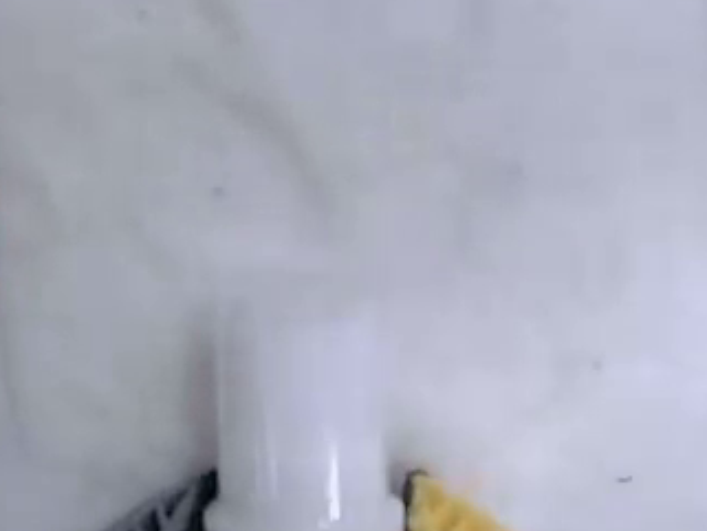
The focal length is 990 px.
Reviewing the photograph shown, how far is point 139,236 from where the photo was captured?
0.136 metres

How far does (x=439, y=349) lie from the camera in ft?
0.460

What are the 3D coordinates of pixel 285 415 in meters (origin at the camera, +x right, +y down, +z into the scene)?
(-0.008, 0.018, 0.116)

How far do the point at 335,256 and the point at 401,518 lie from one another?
3.7 centimetres

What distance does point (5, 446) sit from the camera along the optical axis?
0.463ft

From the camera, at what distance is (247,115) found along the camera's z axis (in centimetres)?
13.3

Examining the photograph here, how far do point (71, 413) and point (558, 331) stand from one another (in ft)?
0.231

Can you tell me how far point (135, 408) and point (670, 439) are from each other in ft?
0.254

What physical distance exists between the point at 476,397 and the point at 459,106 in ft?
0.133

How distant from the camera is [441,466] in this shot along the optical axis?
0.143 meters

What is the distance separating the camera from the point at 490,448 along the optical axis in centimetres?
14.3

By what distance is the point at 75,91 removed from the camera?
0.433 ft

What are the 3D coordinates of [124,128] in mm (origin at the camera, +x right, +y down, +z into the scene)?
(-30, -18, 133)

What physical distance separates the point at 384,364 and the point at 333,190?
1.01 inches

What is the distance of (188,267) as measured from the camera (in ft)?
0.450

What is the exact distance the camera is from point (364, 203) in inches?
5.36

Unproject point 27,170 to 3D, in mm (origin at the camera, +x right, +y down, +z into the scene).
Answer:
(-43, -13, 133)

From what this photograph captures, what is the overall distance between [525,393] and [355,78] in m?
0.050
